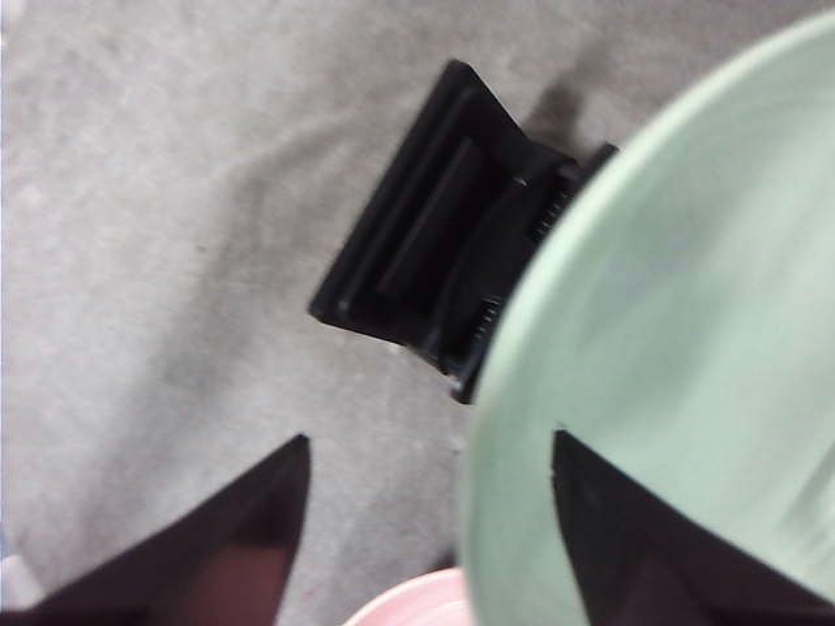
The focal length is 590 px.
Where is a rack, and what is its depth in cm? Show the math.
Location: (431, 249)
Edge pixels: (394, 343), (519, 126)
Apparent size = √((519 - 394)² + (343 - 126)²) = 250 px
Real size ≈ 11.2 cm
Depth = focal length × real size / apparent size = 590 × 11.2 / 250 = 26.4 cm
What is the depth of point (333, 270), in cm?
24.1
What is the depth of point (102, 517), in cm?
38.0
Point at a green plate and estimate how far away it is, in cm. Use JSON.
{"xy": [679, 327], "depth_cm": 15.7}
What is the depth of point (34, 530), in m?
0.405
